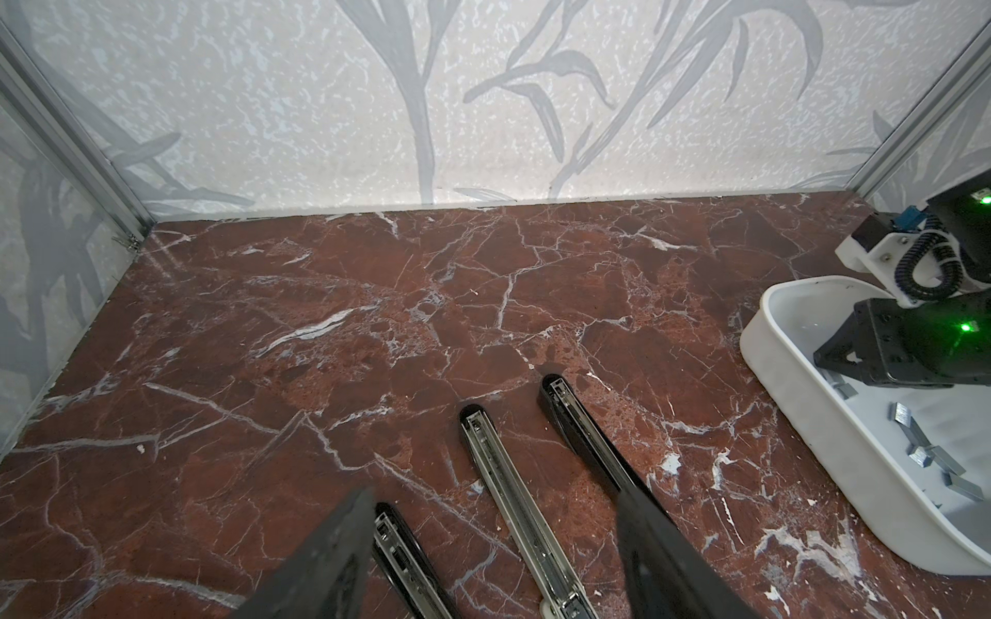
Which way should the white rounded plastic tray near (837, 441) slide to get closer to the centre of the photo, left or right? left
If you were moving the white rounded plastic tray near (837, 441) instead, would you move it right or left, as the camera sees it, to put it dead centre? left
